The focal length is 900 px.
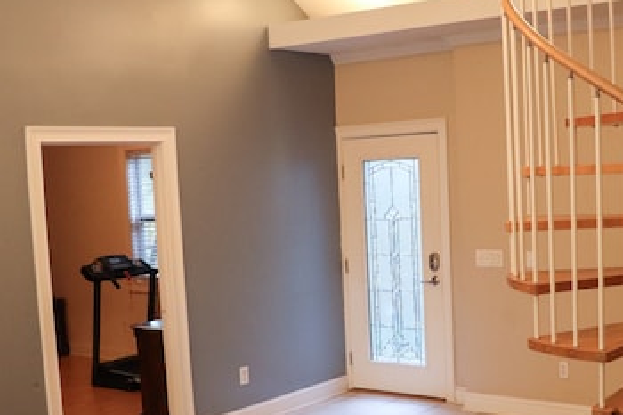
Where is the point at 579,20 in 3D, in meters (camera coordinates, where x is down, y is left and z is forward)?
(-1.11, -1.59, 5.29)

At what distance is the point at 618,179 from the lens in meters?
5.28

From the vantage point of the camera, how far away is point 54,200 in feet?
29.0

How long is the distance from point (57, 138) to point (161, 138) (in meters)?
0.68

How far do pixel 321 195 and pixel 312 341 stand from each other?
3.49 feet

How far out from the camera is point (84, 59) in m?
5.18

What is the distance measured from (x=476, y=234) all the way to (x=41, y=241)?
2703mm

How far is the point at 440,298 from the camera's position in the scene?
20.5 ft

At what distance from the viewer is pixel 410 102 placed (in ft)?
20.7

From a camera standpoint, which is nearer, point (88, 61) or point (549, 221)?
point (549, 221)

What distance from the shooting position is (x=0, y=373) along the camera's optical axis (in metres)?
4.72

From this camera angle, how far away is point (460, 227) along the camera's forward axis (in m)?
6.10

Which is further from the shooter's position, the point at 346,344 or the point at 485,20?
the point at 346,344

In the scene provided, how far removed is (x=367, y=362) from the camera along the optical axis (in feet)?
21.9

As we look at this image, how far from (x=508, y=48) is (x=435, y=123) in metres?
2.35

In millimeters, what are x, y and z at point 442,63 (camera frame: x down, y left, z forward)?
(-976, -889, 6128)

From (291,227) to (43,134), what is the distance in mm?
1960

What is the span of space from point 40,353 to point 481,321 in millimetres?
2782

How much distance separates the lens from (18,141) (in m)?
4.85

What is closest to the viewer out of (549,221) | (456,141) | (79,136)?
(549,221)

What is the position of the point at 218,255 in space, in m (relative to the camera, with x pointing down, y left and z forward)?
(0.31, 0.59, 5.85)

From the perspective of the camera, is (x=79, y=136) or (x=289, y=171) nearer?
(x=79, y=136)

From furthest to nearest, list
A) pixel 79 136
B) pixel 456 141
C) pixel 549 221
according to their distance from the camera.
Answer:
1. pixel 456 141
2. pixel 79 136
3. pixel 549 221
